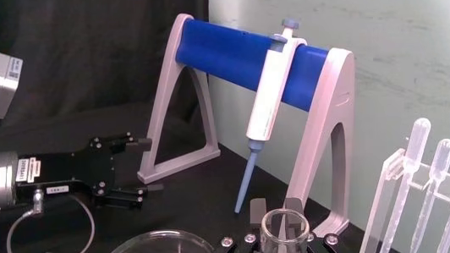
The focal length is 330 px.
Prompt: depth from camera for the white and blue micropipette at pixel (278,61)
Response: 36.2 centimeters

